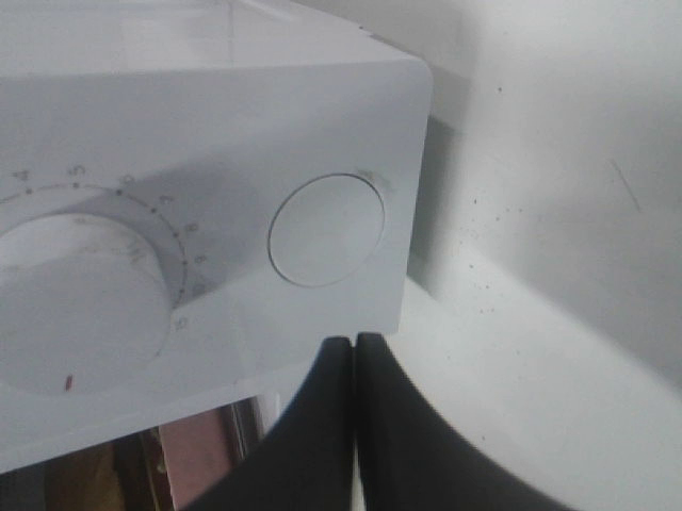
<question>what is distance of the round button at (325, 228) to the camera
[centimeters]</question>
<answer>about 14.5cm</answer>
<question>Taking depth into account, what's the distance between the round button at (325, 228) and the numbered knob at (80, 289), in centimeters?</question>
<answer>about 6.3cm</answer>
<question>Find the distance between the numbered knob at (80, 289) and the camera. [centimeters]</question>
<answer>about 10.4cm</answer>
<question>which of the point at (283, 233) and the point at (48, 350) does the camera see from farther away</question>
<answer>the point at (283, 233)</answer>
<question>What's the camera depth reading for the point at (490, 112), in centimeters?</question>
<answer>about 14.8cm</answer>
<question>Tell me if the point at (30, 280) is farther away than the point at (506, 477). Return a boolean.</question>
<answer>true</answer>
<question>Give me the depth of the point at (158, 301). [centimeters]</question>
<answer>about 11.3cm</answer>
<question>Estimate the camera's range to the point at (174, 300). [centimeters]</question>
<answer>about 13.4cm</answer>
